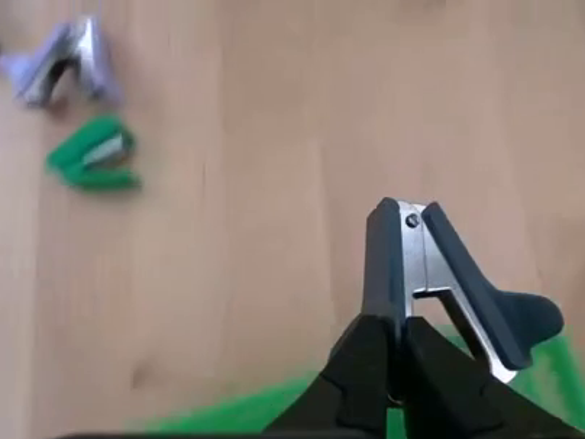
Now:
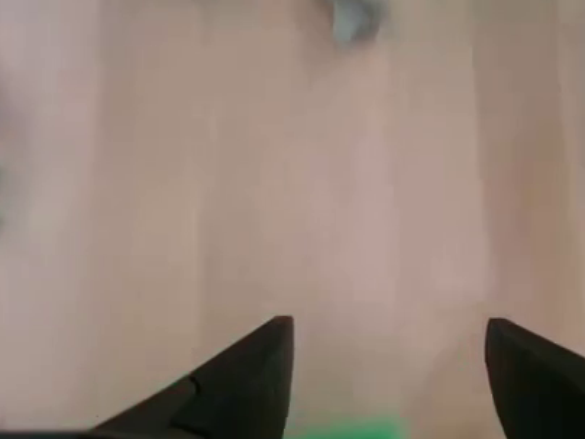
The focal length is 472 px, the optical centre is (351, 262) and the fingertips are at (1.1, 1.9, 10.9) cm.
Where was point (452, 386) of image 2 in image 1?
out of view
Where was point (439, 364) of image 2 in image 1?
[575, 282]
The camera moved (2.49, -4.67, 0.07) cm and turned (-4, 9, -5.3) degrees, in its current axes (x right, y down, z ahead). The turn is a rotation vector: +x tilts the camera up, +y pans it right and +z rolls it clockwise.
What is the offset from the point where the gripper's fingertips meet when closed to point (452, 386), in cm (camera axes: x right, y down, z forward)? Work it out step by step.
In image 1: out of view, so can't triangulate
Depth by eye ~ 22.3 cm
Right of the camera = (x - centre x) * depth / focal length = (452 - 351) * 22.3 / 472 = 4.8 cm
Down from the camera = (y - centre y) * depth / focal length = (386 - 262) * 22.3 / 472 = 5.9 cm
Offset = (right, down, depth) - fingertips = (4.8, 5.9, 22.3) - (1.1, 1.9, 10.9) = (3.7, 4.0, 11.4) cm
Between the fingers? no
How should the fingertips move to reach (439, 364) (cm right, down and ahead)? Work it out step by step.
In image 1: (575, 282)
Lens distortion: small
With the camera's turn undone = (575, 282) rotated by (4, -9, 5.3) degrees = (488, 265)
Shift in y = 265 - 364 = -99 px
Pixels from centre = 265 - 262 = 3 px
Depth = (focal length * move down - pixels from centre * move ahead) / shift = (472 * (-4.67) - 3 * 0.07) / (-99) = (-2204.24 - 0.21) / (-99) = -2204.45 / (-99) = 22.3 cm
Right of the camera = (x - centre x) * depth / focal length = (439 - 351) * 22.3 / 472 = 4.2 cm
Down from the camera = (y - centre y) * depth / focal length = (364 - 262) * 22.3 / 472 = 4.8 cm
Offset = (right, down, depth) - fingertips = (4.2, 4.8, 22.3) - (1.1, 1.9, 10.9) = (3.1, 2.9, 11.4) cm
Between the fingers? no
